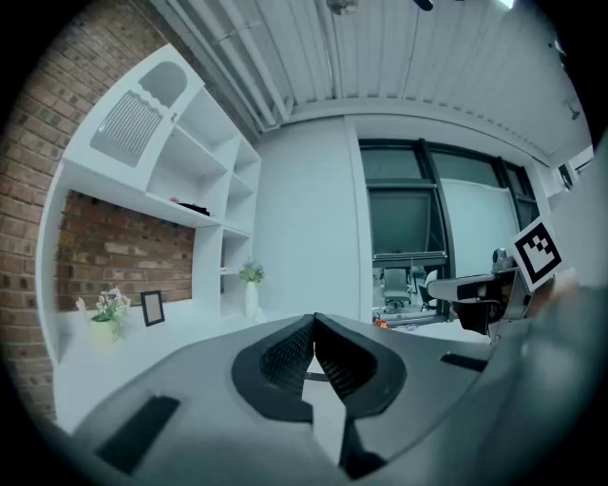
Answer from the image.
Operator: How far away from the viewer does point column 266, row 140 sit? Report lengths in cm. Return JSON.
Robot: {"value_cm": 148.1}
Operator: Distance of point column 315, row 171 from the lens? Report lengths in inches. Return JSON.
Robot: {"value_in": 49.9}
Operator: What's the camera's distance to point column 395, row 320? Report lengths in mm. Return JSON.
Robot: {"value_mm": 1248}
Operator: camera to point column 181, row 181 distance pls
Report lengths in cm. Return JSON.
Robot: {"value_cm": 62.0}
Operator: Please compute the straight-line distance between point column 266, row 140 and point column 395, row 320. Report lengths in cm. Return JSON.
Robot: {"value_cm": 249.8}
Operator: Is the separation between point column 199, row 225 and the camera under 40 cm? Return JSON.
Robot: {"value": false}
